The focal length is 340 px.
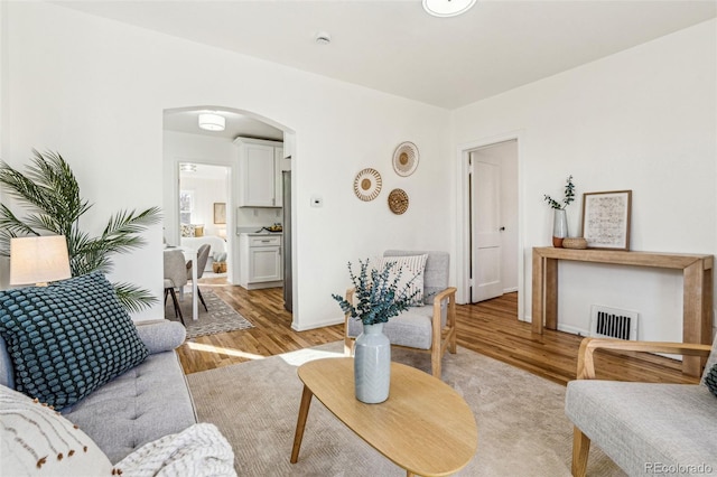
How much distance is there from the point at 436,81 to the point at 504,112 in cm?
97

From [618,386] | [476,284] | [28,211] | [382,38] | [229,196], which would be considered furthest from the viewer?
[229,196]

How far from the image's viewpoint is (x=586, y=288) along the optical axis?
3.45 m

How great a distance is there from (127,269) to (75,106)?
126 cm

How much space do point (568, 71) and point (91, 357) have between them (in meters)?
4.40

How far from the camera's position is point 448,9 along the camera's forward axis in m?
2.38

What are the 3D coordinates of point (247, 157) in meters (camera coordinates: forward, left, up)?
(5.83, 1.89, 1.38)

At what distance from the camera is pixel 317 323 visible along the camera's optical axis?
12.2 ft

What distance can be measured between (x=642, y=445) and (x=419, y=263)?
1933 millimetres

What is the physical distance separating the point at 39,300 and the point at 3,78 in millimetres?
2105

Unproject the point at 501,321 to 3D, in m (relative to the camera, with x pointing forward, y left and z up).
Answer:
(3.88, -1.61, -0.94)

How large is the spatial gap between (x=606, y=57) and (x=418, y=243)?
2660 millimetres

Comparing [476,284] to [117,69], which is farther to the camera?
[476,284]

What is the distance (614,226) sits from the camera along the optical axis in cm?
315

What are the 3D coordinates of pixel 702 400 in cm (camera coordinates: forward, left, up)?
(129, -129, -61)

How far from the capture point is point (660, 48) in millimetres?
2898

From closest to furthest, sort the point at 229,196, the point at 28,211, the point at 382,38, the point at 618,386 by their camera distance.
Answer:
the point at 618,386 → the point at 28,211 → the point at 382,38 → the point at 229,196

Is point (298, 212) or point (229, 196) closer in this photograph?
point (298, 212)

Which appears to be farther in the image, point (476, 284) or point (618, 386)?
point (476, 284)

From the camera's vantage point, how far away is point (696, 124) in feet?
8.92

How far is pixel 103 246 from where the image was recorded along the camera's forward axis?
2518 millimetres

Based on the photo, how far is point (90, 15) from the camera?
2.60m

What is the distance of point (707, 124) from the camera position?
267 centimetres
